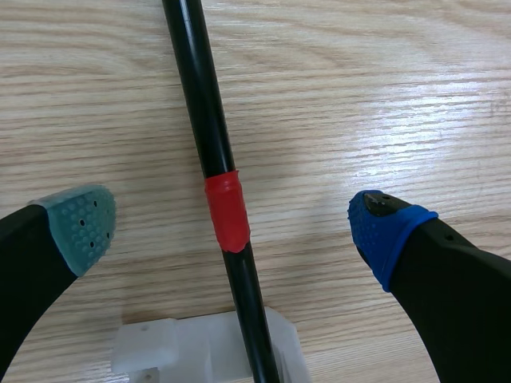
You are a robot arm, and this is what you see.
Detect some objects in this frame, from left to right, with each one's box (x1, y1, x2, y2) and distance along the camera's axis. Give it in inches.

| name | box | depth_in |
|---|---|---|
| white plastic bracket | [111, 307, 311, 383] | 6.0 |
| black rod | [163, 0, 279, 383] | 3.8 |

